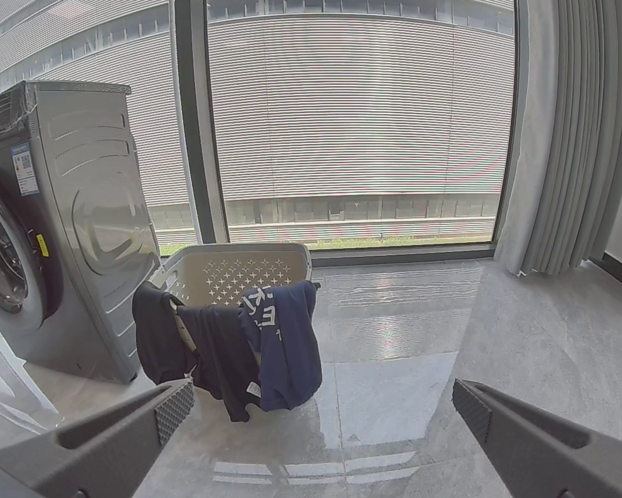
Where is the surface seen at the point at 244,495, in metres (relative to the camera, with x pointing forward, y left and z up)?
(0.466, 0.141, -0.519)

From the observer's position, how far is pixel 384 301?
1076 millimetres

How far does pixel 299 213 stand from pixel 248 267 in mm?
594

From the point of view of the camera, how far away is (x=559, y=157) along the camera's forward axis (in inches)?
35.06

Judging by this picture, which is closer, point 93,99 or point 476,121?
point 93,99

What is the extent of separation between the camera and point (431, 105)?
1107 mm

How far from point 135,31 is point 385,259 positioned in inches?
62.13

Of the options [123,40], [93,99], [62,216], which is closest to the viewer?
[62,216]

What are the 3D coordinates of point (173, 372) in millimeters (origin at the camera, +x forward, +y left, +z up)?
(581, 320, -286)

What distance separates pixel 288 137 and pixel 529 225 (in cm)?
113.7

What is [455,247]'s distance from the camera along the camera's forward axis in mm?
1369

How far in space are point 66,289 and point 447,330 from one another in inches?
44.83

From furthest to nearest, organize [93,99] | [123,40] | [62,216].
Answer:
[123,40]
[93,99]
[62,216]

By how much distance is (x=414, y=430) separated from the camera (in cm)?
58.8

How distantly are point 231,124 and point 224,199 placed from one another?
34.5 cm

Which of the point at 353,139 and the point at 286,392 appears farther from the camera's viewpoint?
the point at 353,139

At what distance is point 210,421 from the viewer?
2.066ft

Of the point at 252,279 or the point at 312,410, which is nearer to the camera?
the point at 312,410

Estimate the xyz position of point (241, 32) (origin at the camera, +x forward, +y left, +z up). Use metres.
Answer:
(0.961, 0.291, 0.899)

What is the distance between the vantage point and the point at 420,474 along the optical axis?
0.486 metres

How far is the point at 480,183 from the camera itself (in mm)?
1269

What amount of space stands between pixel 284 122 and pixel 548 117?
1106 millimetres

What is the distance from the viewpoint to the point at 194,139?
39.45 inches
